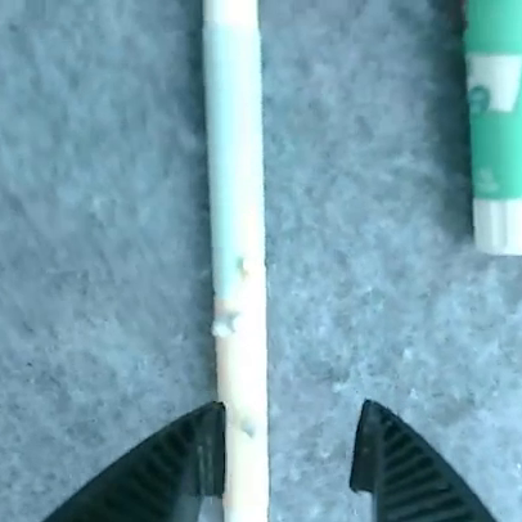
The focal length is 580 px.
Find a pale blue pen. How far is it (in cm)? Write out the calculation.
Pixel: (237, 256)
Edge pixels: (212, 279), (265, 278)
Apparent size = √((265 − 212)² + (279 − 278)²) = 53 px
Real size ≈ 1.3 cm
Depth = focal length × real size / apparent size = 580 × 1.3 / 53 = 14.2 cm
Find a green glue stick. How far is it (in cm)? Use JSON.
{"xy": [513, 116], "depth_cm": 12.1}
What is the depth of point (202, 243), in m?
0.14
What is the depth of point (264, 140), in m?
0.14
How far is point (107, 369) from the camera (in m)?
0.15
